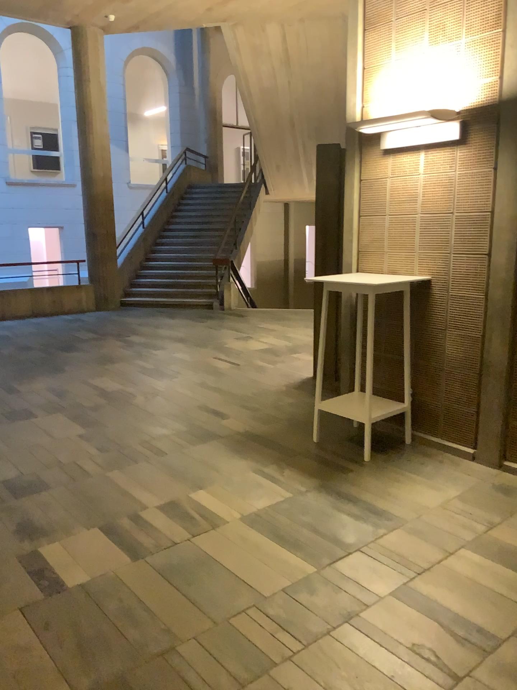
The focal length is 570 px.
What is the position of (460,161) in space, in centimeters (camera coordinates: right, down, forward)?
(126, -109, 356)

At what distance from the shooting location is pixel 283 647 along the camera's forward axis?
2094 millimetres

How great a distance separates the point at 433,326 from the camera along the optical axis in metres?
3.88

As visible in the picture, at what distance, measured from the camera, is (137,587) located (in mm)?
2438

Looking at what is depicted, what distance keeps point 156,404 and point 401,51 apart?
327cm

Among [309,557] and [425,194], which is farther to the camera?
[425,194]

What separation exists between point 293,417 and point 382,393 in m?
0.74

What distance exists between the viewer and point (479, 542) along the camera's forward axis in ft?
9.10

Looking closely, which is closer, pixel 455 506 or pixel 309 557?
pixel 309 557

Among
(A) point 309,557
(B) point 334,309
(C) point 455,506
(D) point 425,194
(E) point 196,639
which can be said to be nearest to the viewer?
(E) point 196,639

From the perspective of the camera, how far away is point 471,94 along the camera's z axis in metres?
3.45

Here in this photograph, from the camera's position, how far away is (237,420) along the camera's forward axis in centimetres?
453

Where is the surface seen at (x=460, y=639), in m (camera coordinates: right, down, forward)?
(0.76, 1.12, 2.13)

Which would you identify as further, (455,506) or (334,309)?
(334,309)

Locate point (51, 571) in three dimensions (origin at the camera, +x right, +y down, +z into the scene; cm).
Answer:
(-92, 105, 256)

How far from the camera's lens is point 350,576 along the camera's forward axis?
2.50m

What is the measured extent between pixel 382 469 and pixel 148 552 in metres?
1.60

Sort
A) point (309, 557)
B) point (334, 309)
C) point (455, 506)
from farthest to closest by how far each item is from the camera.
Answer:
point (334, 309) > point (455, 506) > point (309, 557)

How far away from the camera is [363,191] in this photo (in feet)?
13.8

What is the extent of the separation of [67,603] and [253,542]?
89 centimetres

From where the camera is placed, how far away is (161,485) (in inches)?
134

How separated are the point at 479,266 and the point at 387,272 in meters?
0.71

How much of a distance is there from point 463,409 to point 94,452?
2.48m
